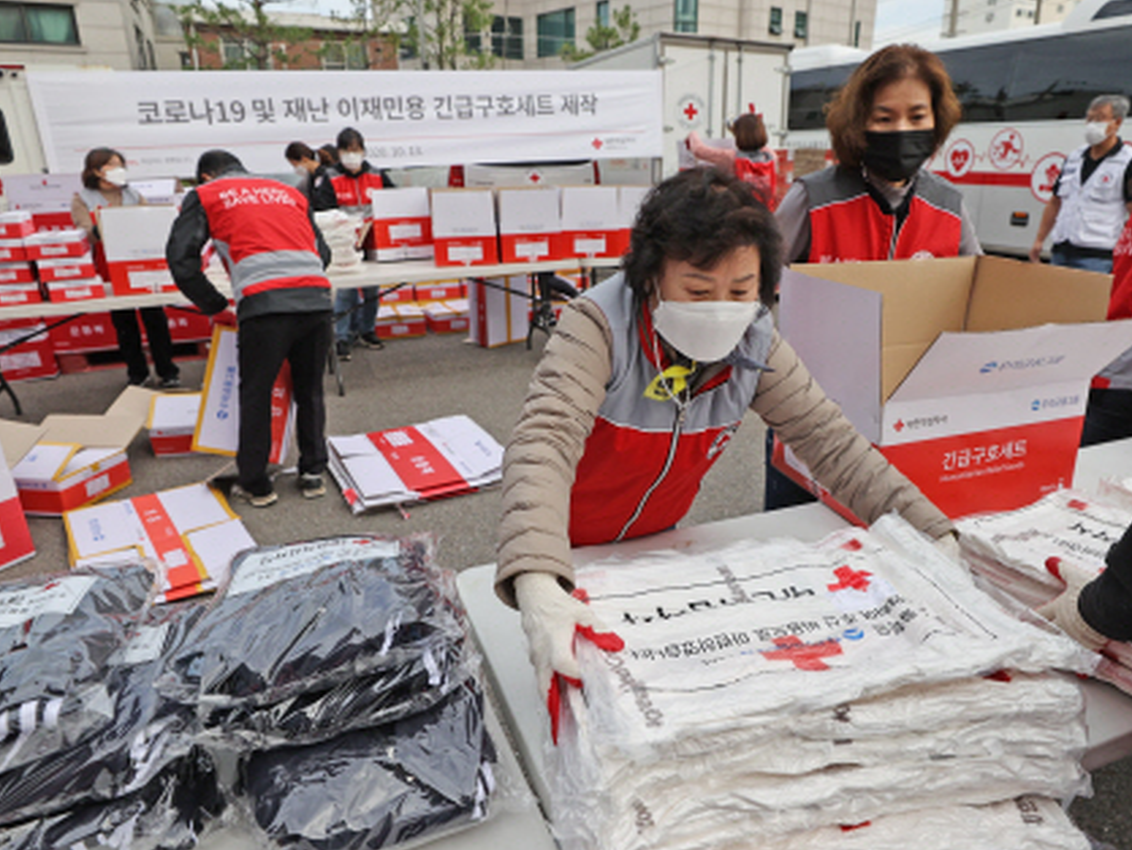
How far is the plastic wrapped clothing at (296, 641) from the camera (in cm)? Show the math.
Opposite edges: (165, 668), (466, 622)
Real size ≈ 37.1 cm
Size in the image = √((466 − 165)² + (668 − 622)²) = 304 px
Focal length ≈ 750 px
Distance from the camera = focal length × real size / size in the image = 750 × 37.1 / 304 = 91.5 cm
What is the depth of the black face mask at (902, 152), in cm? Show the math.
Opposite edges: (862, 155), (931, 155)
Real size ≈ 19.2 cm
Size in the image = 931 − 862 = 69 px
Distance from the camera = focal length × real size / size in the image = 750 × 19.2 / 69 = 208.7 cm
